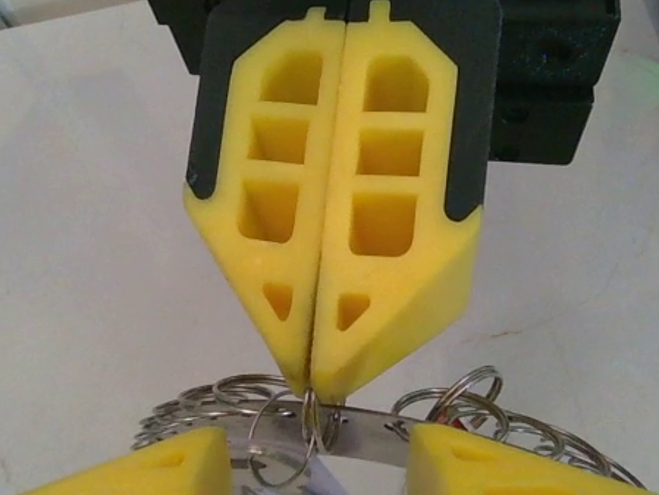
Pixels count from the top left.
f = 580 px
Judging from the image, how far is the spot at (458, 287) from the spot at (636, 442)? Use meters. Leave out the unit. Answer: 0.208
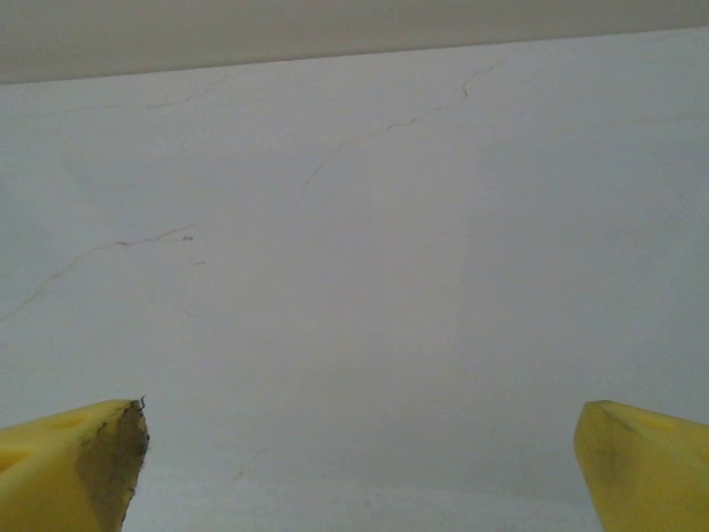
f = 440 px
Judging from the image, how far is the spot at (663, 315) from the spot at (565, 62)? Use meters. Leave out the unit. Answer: 0.232
